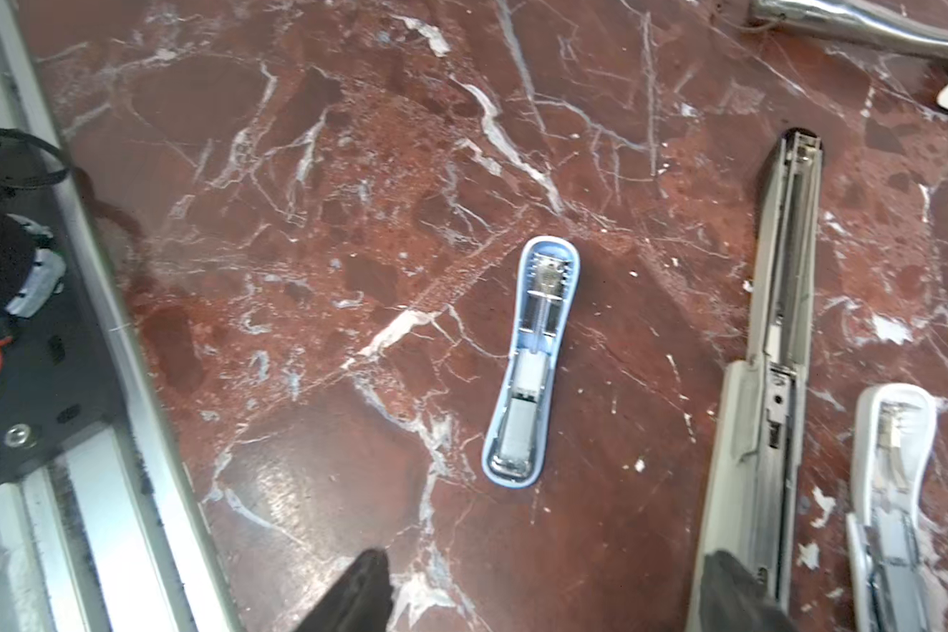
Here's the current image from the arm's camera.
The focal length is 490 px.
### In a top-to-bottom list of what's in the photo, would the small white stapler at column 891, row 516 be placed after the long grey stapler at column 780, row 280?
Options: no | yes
yes

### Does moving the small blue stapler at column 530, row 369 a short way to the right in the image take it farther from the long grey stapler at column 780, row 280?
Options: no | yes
no

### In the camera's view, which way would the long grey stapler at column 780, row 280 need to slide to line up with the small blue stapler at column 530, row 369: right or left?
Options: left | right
left

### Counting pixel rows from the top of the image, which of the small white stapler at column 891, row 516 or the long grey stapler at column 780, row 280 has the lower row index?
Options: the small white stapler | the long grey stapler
the long grey stapler

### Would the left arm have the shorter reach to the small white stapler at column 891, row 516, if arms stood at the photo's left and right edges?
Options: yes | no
no

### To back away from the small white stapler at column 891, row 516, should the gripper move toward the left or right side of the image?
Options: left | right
left

